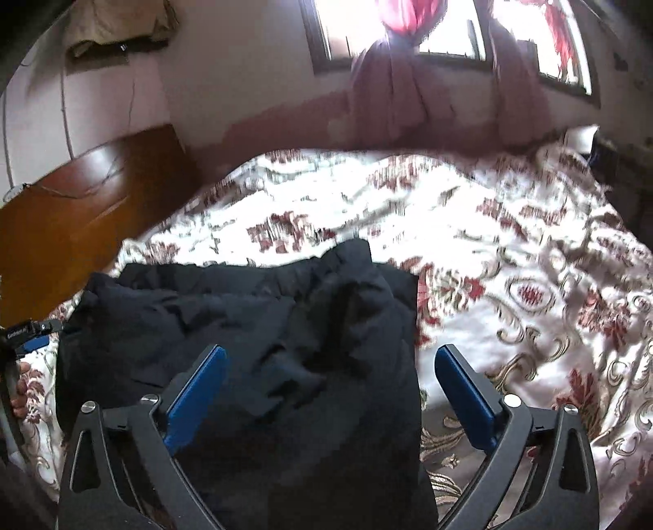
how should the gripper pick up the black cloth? pinch an edge and lift gently
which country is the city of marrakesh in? morocco
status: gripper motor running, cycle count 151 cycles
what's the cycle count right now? the cycle count is 151 cycles.
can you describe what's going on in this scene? a dark piece of fabric is held up or spread out in front of a bed with a patterned cover. gripper jaws with blue pads show at the bottom, and there's a bright window with reddish curtains at the back. a brown wooden panel stands on the left.
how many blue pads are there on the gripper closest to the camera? there are two blue pads.
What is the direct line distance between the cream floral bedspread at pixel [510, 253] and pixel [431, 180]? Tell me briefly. About 27.7 centimeters apart.
